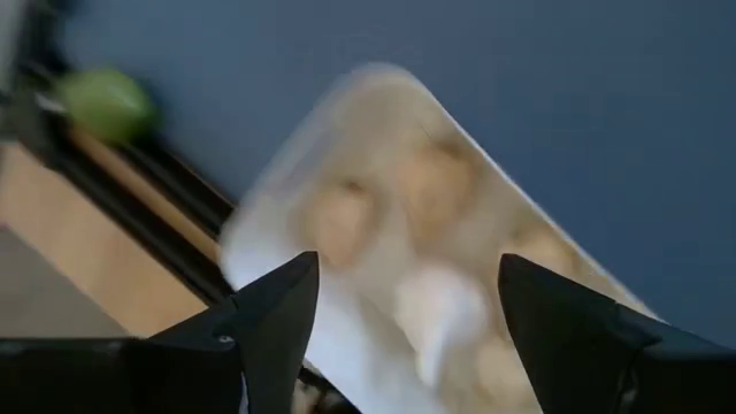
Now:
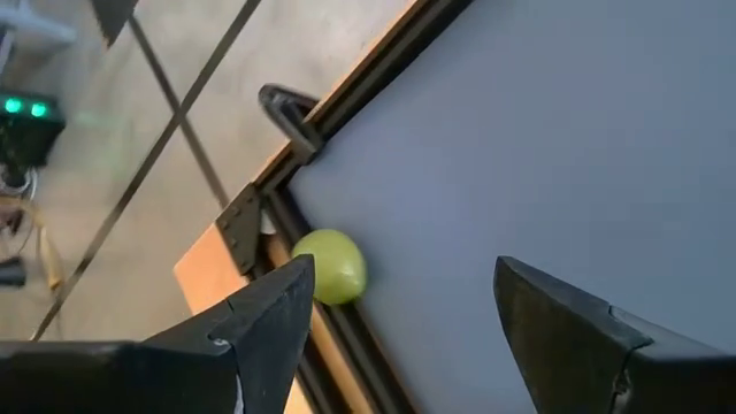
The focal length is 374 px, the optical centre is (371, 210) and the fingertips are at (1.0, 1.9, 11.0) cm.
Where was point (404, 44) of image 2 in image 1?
out of view
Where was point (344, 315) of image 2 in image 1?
[143, 152]
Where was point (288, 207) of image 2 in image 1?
[48, 66]
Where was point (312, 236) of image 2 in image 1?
[80, 78]
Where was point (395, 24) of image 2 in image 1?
out of view
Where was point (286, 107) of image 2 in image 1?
out of view
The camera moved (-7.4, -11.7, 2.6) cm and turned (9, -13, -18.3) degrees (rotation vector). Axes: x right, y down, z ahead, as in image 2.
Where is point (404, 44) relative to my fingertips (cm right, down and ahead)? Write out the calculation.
In image 1: out of view, so can't triangulate
Depth by eye ≈ 25.4 cm
Right of the camera = (x - centre x) · depth / focal length = (404 - 371) · 25.4 / 374 = 2.2 cm
Down from the camera = (y - centre y) · depth / focal length = (44 - 210) · 25.4 / 374 = -11.3 cm
Offset = (right, down, depth) - fingertips = (2.2, -11.3, 25.4) - (1.0, 1.9, 11.0) = (1.2, -13.2, 14.4) cm
If I closed now, would that point be between the fingertips? no
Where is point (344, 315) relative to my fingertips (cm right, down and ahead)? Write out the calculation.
In image 1: (143, 152)
Lens distortion: small
With the camera's turn undone = (143, 152) rotated by (-9, 13, 18.3) degrees = (266, 165)
Shift in y = 165 - 315 = -150 px
Pixels from centre = 165 - 210 = -45 px
Depth = (focal length · move down - pixels from centre · move ahead) / shift = (374 · (-11.7) - (-45) · 2.6) / (-150) = (-4375.8 - (-117)) / (-150) = -4258.8 / (-150) = 28.4 cm
Right of the camera = (x - centre x) · depth / focal length = (344 - 371) · 28.4 / 374 = -2.1 cm
Down from the camera = (y - centre y) · depth / focal length = (315 - 210) · 28.4 / 374 = 8.0 cm
Offset = (right, down, depth) - fingertips = (-2.1, 8.0, 28.4) - (1.0, 1.9, 11.0) = (-3.1, 6.1, 17.4) cm
If I closed now, would that point be between the fingertips? no
